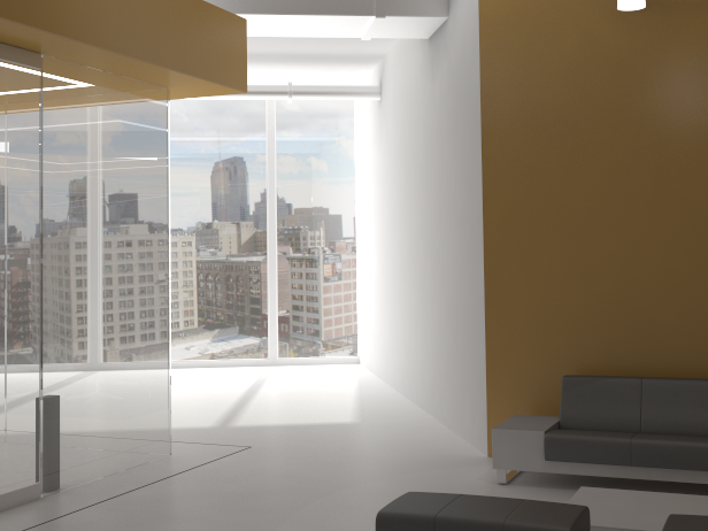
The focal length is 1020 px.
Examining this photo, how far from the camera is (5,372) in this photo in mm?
7192

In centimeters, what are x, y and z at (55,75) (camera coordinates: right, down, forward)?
(-227, -145, 767)

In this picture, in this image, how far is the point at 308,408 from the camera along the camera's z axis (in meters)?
11.9

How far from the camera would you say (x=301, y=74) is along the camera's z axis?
15.1 m

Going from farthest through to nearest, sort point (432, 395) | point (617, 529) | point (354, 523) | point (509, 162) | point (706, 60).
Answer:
point (432, 395)
point (509, 162)
point (706, 60)
point (354, 523)
point (617, 529)

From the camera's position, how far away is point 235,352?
16641 mm

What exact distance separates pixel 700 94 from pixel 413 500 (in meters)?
4.47

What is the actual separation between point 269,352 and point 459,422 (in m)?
7.16

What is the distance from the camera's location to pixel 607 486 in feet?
25.3

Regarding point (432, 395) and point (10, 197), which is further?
point (432, 395)

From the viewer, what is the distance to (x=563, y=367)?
864cm

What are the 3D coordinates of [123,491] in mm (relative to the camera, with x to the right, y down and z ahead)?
(-1732, 1692, 7732)

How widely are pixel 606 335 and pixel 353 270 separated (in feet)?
28.4

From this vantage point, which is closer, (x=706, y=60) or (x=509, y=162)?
(x=706, y=60)

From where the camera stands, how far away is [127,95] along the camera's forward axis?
28.0 ft

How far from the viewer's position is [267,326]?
54.8 ft

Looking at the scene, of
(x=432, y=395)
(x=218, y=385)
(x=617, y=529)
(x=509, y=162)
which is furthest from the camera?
(x=218, y=385)

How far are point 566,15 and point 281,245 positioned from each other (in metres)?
8.86

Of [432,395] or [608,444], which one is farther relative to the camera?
[432,395]

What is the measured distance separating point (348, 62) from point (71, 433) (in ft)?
26.1

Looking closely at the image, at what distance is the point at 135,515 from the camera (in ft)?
23.0

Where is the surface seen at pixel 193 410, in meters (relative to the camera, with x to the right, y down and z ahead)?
(-1.85, 1.67, 11.80)

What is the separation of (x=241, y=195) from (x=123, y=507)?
9833mm
